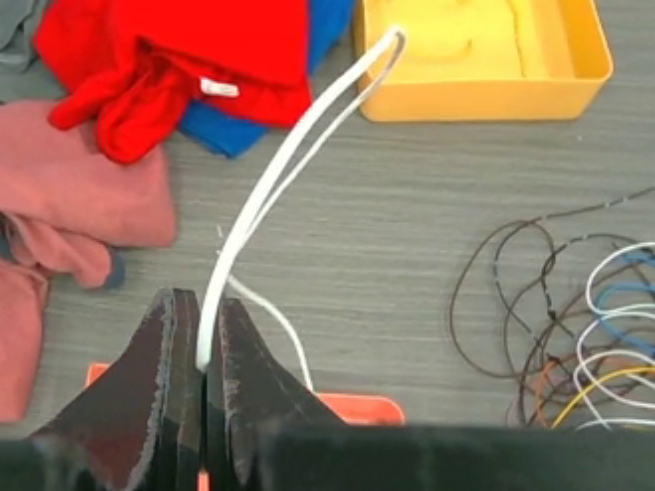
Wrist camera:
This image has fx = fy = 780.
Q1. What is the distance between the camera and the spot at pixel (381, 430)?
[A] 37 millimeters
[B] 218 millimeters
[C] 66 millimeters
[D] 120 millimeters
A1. [A] 37 millimeters

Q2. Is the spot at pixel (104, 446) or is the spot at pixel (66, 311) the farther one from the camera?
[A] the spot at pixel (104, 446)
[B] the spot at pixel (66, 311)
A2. [B] the spot at pixel (66, 311)

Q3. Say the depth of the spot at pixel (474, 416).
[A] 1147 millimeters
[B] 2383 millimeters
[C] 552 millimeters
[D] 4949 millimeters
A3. [C] 552 millimeters

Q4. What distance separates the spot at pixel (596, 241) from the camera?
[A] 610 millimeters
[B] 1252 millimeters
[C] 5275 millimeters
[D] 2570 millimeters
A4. [A] 610 millimeters

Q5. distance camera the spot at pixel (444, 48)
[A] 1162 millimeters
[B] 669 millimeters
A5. [B] 669 millimeters

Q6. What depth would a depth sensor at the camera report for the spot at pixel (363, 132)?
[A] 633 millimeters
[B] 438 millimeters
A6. [A] 633 millimeters

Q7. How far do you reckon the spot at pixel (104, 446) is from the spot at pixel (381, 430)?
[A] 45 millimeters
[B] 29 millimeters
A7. [A] 45 millimeters

